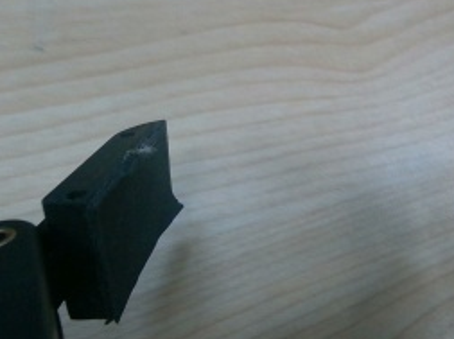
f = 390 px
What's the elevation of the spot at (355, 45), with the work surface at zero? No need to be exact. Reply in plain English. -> It's 0in up.
